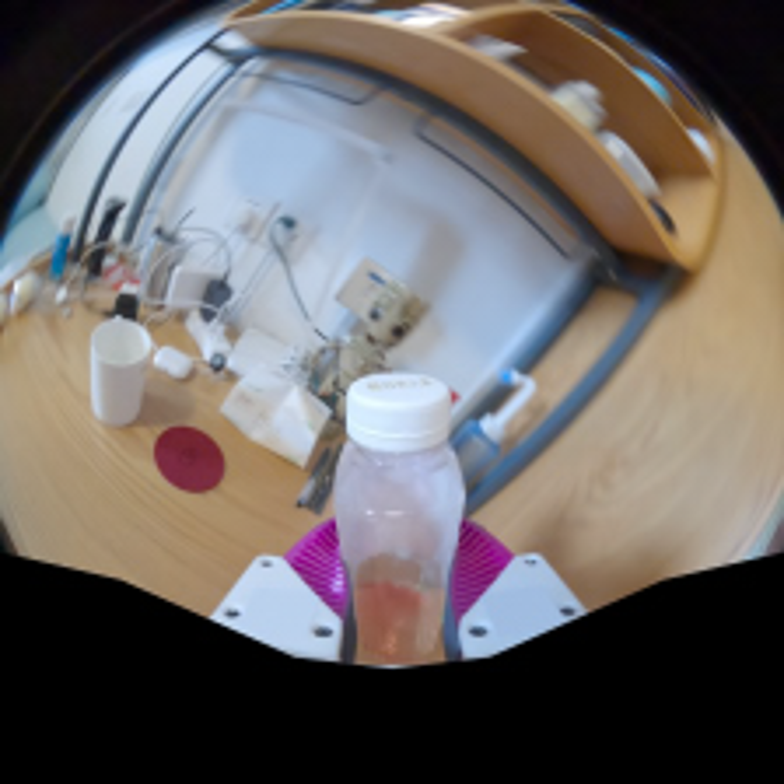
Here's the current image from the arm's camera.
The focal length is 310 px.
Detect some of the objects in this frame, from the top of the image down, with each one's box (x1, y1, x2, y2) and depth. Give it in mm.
1. white cable: [224, 248, 270, 318], 503 mm
2. white power adapter: [164, 266, 217, 308], 376 mm
3. white paper packet: [220, 364, 332, 469], 353 mm
4. blue bottle: [452, 371, 536, 490], 409 mm
5. dark red round coaster: [154, 427, 224, 494], 271 mm

